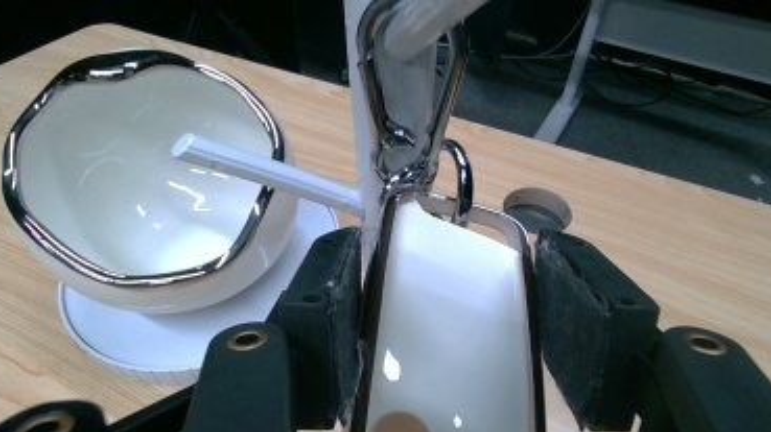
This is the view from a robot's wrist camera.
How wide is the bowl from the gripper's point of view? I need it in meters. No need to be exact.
0.13
